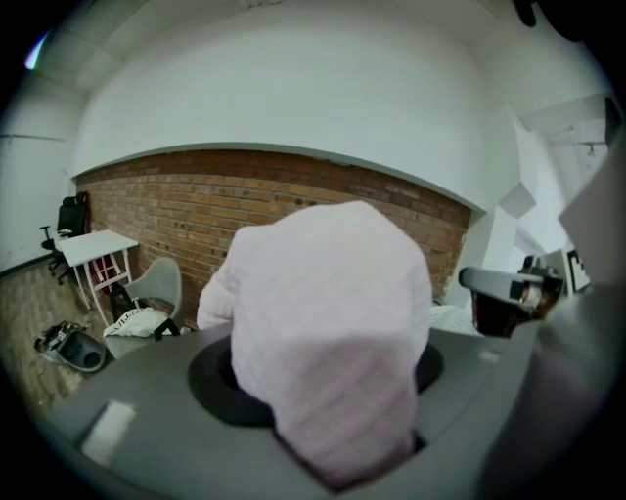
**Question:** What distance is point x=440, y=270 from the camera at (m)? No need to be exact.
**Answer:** 0.82 meters.

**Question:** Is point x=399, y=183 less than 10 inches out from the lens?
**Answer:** No.

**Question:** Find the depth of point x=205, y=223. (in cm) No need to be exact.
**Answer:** 74 centimeters.

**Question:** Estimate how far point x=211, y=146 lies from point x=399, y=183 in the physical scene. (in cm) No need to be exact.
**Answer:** 100 centimeters.

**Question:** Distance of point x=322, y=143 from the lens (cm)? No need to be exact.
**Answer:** 54 centimeters.

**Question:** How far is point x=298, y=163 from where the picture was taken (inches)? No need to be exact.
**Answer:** 27 inches.

